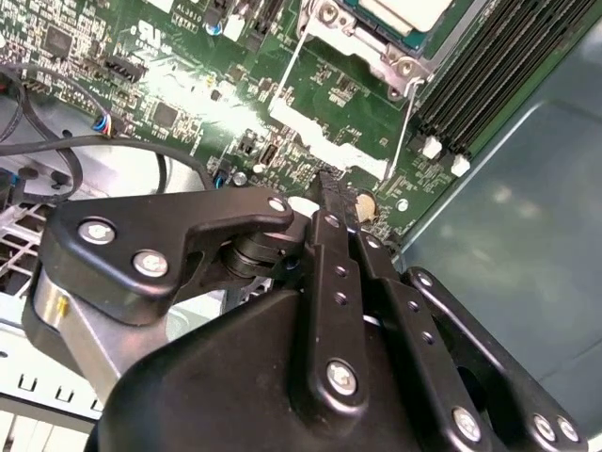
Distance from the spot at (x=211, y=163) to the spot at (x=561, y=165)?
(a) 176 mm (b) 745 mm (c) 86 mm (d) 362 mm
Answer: (a) 176 mm
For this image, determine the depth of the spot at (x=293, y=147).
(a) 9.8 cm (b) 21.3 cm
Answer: (b) 21.3 cm
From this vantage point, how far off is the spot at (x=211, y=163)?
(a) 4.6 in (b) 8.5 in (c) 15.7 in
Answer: (b) 8.5 in
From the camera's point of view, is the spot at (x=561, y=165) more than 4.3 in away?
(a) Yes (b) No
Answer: (a) Yes
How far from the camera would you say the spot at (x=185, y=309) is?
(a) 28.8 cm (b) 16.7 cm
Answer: (b) 16.7 cm
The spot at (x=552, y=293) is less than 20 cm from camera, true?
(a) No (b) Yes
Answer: (b) Yes
